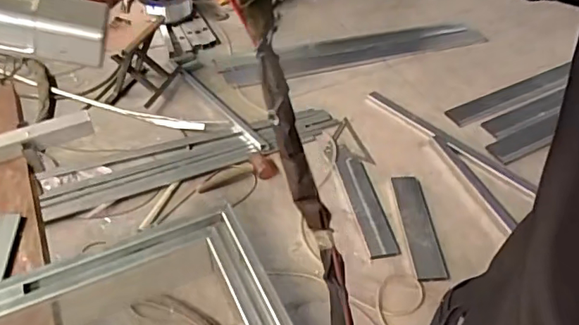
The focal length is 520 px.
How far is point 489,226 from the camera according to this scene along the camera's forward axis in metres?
1.709

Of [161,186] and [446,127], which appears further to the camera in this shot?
[446,127]

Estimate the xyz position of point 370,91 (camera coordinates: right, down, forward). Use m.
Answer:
(0.348, -0.306, 2.231)

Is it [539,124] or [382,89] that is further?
[382,89]

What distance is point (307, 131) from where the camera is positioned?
2.053 metres

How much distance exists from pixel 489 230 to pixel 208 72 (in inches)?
53.52

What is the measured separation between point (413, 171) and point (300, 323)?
71.5 centimetres

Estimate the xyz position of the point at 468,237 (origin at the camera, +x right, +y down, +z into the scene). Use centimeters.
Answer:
(57.9, 24.3, 169.2)

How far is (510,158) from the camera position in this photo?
1.921 m

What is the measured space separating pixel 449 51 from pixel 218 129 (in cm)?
112.7

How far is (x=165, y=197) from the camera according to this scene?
183.0cm

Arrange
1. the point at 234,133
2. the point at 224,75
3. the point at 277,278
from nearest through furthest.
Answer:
the point at 277,278 < the point at 234,133 < the point at 224,75

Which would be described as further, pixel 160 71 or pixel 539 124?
pixel 160 71

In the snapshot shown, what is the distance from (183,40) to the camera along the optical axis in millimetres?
2549

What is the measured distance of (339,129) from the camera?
2063 millimetres

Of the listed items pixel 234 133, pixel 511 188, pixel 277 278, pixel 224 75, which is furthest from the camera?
pixel 224 75

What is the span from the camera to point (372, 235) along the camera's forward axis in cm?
172.1

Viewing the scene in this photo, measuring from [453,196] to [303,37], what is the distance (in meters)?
1.074

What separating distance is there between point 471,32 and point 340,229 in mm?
1305

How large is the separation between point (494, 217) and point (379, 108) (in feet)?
2.163

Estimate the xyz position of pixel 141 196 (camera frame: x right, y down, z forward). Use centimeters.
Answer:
(-51.9, 12.0, 182.8)

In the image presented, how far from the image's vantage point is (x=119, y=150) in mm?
2008

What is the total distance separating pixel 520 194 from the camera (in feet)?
5.968
